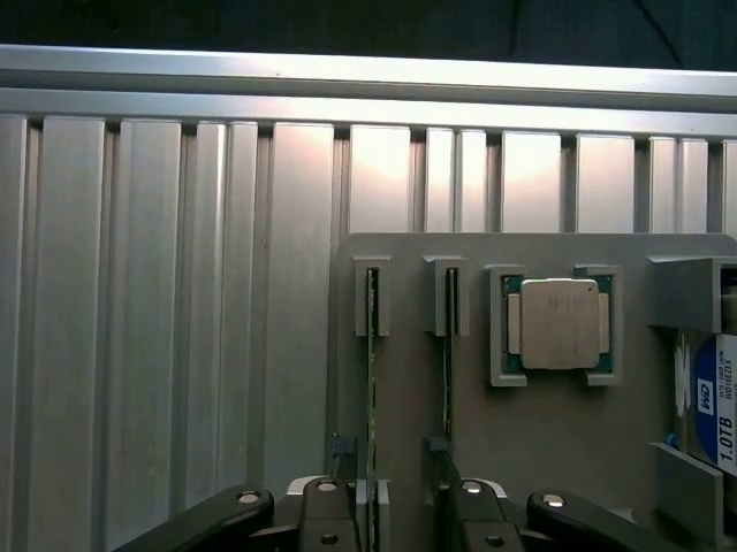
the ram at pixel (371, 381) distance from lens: 8.2 in
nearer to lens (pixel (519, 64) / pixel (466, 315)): Pixel (466, 315)
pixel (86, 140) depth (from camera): 9.2 in
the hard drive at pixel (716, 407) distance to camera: 7.7 in
